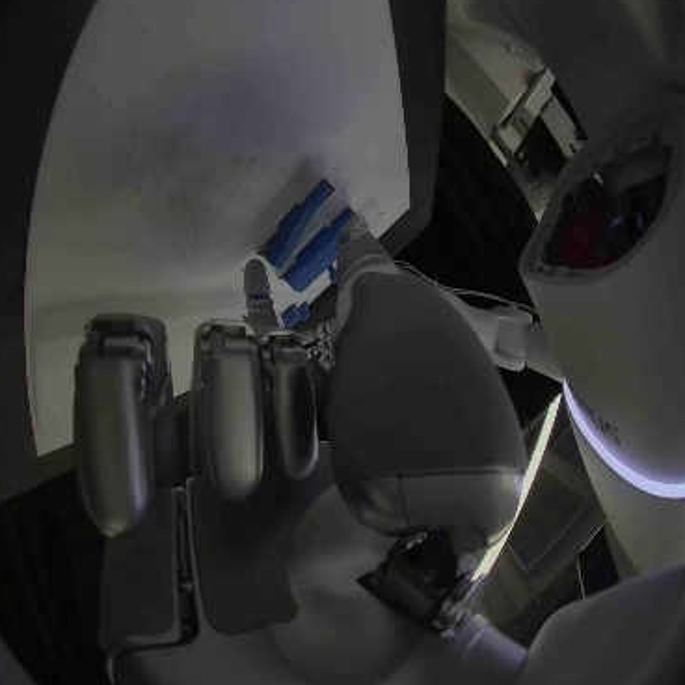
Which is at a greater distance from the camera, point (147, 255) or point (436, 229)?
point (436, 229)

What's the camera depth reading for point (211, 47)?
roughly 4.5 cm

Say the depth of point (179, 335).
roughly 15.4 cm

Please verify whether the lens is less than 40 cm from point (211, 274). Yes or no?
yes

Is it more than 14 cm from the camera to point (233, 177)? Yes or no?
no

